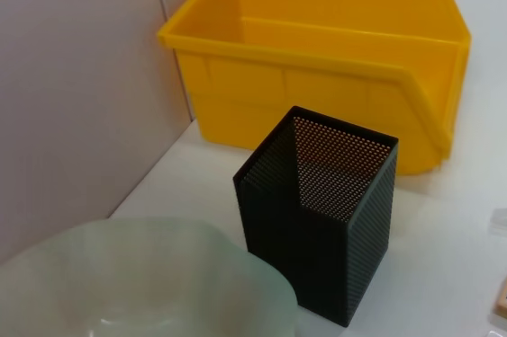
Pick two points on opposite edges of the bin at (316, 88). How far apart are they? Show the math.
True size ≈ 24.2 cm
Opposite edges: (162, 27), (464, 79)
Apparent size = √((464 - 162)² + (79 - 27)²) = 306 px
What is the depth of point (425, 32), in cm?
47.5
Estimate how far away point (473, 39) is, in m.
0.577
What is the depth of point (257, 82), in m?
0.408
